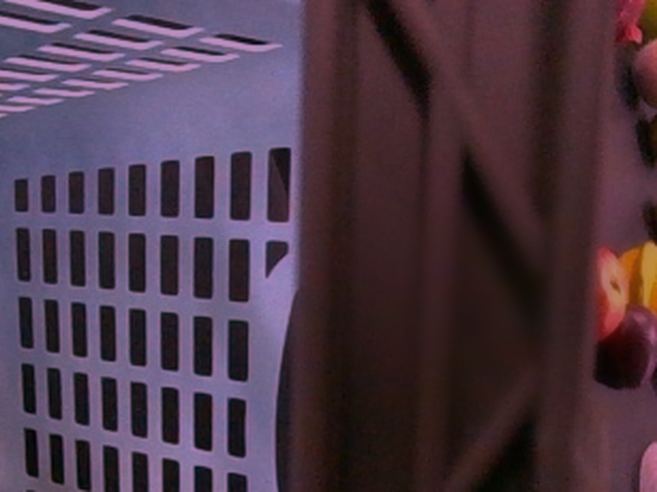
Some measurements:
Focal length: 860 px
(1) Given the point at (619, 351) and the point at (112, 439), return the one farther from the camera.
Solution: the point at (619, 351)
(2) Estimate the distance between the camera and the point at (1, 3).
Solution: 7.6 in
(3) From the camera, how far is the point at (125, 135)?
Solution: 11.9 in
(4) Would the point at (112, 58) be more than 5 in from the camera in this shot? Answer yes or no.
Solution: yes
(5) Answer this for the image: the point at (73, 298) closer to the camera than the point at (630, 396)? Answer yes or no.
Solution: yes
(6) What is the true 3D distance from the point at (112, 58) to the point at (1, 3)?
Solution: 2.4 in
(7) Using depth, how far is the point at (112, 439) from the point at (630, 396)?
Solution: 28.6 in
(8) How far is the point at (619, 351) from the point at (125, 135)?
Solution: 24.6 in
